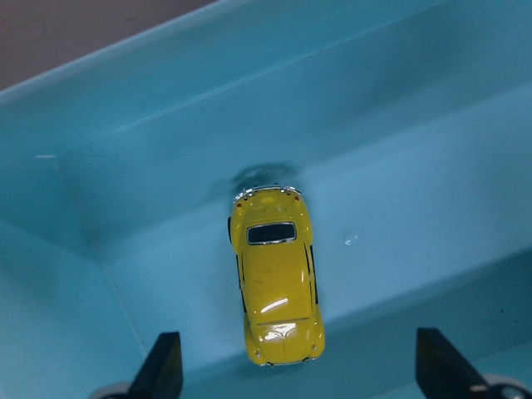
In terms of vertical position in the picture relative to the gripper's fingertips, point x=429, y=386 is further down.
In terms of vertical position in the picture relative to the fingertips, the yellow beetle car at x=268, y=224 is further up.
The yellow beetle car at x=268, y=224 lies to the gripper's left.
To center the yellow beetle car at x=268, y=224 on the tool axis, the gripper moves 0.012 metres to the left and 0.041 metres up.
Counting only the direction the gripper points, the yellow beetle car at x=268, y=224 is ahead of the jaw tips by 0.049 metres.
